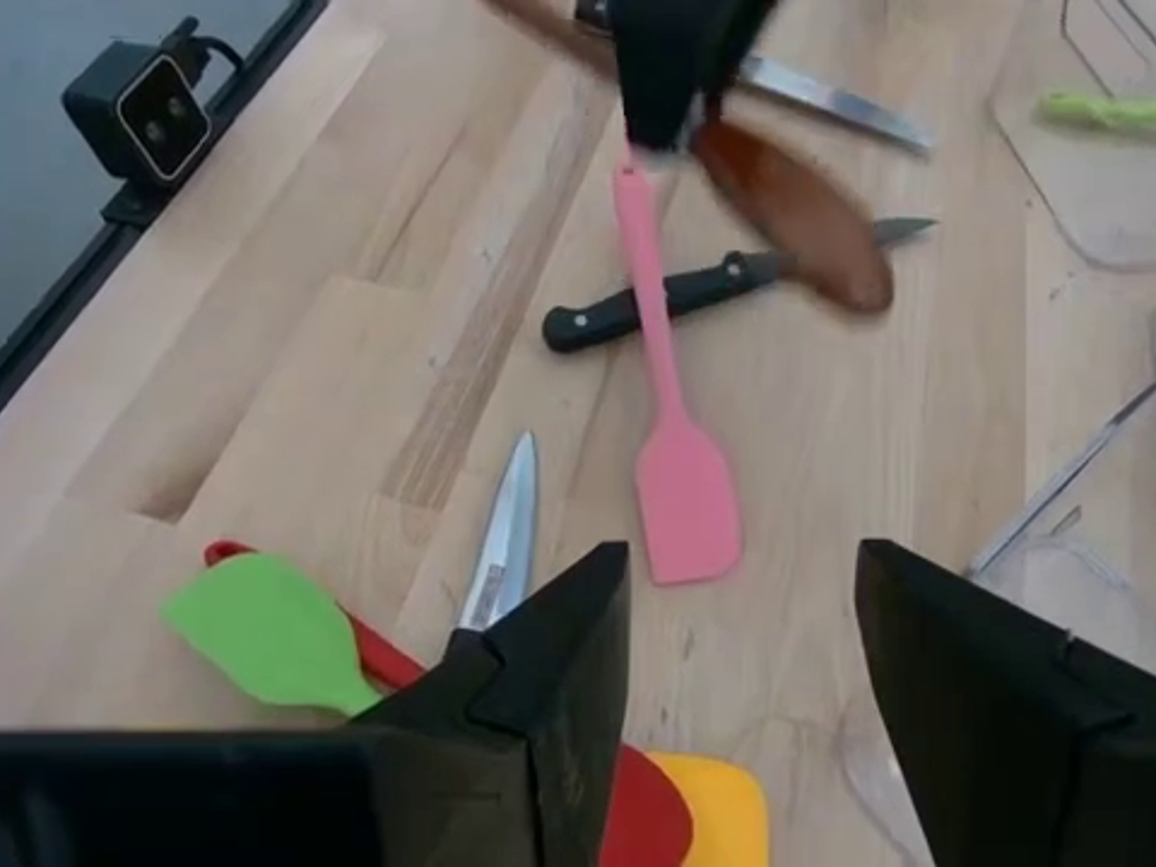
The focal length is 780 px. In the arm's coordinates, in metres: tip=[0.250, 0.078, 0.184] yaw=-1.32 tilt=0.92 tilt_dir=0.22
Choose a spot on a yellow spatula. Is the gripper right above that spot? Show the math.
Yellow spatula: at (699, 827)
Where the gripper would land: (674, 771)
Gap right in the image ≈ 0.010 m
Gap up in the image ≈ -0.015 m
Image right, in the arm's axes = (cos(yaw), sin(yaw)) = (cos(-1.32), sin(-1.32)) = (0.248, -0.969)
Image up, in the arm's axes = (-sin(yaw), cos(yaw)) = (0.969, 0.248)
Move = gap right × image right + gap up × image up = 0.010 × (0.248, -0.969) + (-0.015) × (0.969, 0.248) = (-0.012, -0.013) m
Target = tip + move = (0.250, 0.078) + (-0.012, -0.013) = (0.238, 0.065) m
Distance to move = √((-0.012)² + (-0.013)²) = 0.018 m
Lined up (within 0.02 m)? 0.018 < 0.02, so yes
